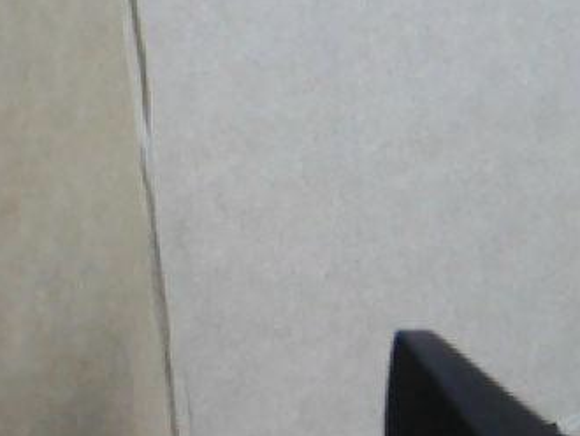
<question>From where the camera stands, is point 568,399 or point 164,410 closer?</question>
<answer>point 164,410</answer>
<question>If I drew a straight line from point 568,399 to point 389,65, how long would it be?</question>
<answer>13.3 centimetres</answer>
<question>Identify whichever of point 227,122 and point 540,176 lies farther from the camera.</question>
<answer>point 540,176</answer>
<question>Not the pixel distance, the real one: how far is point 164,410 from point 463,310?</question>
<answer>9.3 centimetres</answer>
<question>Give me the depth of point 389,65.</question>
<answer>20.4 centimetres</answer>
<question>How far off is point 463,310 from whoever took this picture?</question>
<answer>24.1 centimetres</answer>
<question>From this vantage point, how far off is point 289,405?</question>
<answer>20.9 centimetres</answer>
